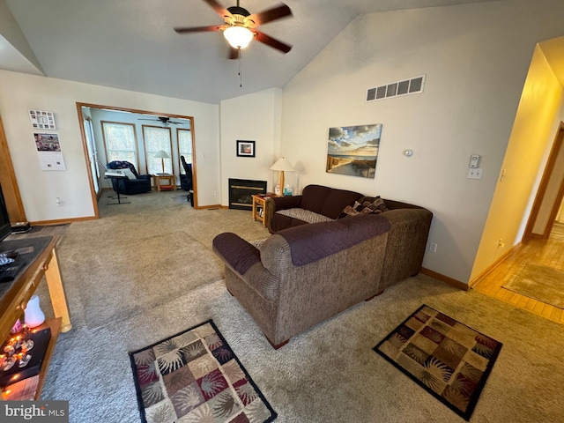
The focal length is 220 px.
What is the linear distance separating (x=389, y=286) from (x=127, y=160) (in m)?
8.07

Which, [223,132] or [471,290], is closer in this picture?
[471,290]

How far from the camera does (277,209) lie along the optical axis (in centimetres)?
361

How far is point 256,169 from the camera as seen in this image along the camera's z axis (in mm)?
5086

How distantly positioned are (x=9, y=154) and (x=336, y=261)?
4.99 meters

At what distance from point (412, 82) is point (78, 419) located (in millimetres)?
3834

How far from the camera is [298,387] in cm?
132

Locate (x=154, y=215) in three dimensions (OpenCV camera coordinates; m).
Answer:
(-2.60, 0.08, 4.58)

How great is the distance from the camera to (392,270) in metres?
2.20

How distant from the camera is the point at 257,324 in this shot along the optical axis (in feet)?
5.73

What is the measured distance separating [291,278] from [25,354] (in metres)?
1.53

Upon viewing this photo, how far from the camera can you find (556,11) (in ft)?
5.72

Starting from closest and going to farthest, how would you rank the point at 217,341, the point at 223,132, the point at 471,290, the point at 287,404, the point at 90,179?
the point at 287,404 < the point at 217,341 < the point at 471,290 < the point at 90,179 < the point at 223,132

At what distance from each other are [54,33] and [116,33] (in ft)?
2.20

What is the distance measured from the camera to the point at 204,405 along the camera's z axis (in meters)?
1.21

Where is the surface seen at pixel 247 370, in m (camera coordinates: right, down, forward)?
(-0.22, 1.00, 1.41)

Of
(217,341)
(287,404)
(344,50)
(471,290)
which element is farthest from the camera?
(344,50)

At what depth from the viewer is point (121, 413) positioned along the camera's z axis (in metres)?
1.15

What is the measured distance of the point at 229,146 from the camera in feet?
16.6

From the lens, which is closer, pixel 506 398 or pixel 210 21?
pixel 506 398

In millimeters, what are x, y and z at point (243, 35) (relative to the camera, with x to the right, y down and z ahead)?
(-334, -1534, 1957)

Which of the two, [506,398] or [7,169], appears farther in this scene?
[7,169]

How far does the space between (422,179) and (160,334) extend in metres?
2.97
